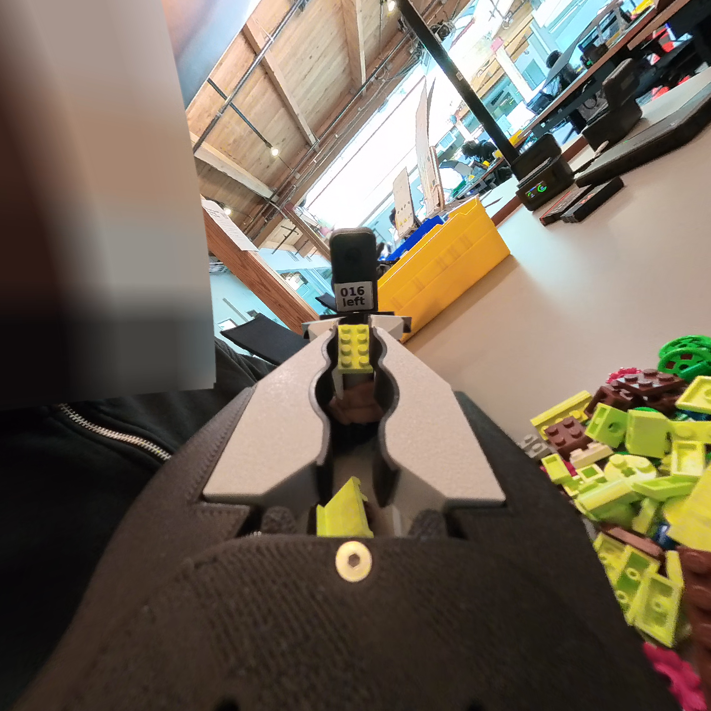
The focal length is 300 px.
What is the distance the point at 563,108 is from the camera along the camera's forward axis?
212.3cm

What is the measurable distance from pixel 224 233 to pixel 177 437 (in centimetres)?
190.6

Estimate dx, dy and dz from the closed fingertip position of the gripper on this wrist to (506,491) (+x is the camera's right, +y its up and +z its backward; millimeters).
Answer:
(33, -44, 88)

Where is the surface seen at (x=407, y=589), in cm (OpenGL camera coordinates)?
(0.8, -3.7, -4.7)

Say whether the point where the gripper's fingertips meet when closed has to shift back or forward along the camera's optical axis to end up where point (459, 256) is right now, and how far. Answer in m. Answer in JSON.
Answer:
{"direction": "forward", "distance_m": 0.310}

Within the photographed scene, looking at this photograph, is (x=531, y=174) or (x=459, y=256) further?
(x=531, y=174)

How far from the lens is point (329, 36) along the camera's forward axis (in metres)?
3.849

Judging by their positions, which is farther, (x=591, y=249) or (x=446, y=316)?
(x=446, y=316)

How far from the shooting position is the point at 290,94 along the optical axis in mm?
4113

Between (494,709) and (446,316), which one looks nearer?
(494,709)

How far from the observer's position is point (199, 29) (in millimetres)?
1769

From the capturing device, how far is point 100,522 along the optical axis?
0.568 feet

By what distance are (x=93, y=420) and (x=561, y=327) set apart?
356 millimetres

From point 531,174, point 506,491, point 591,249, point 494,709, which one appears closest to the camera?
point 494,709

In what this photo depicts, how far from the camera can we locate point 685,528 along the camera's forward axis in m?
0.090

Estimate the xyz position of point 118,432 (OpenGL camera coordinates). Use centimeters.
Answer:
(-17.3, -5.6, -21.8)

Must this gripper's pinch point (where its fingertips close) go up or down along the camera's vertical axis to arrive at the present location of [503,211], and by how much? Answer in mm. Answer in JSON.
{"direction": "up", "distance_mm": 326}

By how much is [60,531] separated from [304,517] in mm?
155

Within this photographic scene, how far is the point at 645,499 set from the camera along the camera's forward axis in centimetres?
10.6

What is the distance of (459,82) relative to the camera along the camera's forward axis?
129.4 cm

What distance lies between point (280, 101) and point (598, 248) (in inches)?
207.95

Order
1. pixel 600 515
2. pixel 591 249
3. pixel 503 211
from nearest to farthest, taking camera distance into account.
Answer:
pixel 600 515 → pixel 591 249 → pixel 503 211

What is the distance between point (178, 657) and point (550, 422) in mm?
180

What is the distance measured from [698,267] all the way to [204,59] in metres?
2.736

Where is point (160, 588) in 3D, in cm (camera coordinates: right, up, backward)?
(-3.1, -3.7, -4.7)

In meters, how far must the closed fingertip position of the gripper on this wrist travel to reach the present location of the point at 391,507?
0.145

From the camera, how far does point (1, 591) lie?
0.135 m
